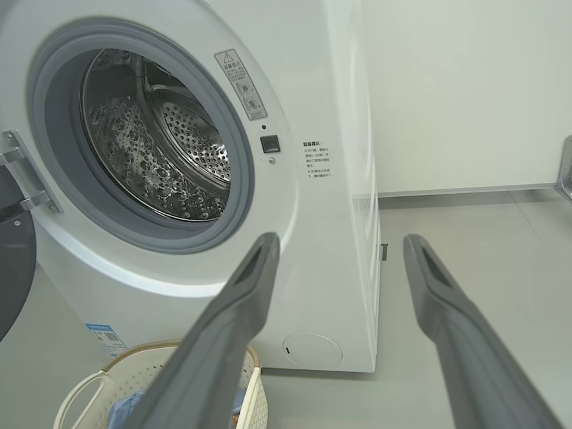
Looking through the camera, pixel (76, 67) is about 44.4 centimeters away.
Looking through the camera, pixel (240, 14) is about 31.1 centimeters away.
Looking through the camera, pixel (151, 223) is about 56.8 centimeters away.
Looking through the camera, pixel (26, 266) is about 51.3 centimeters away.
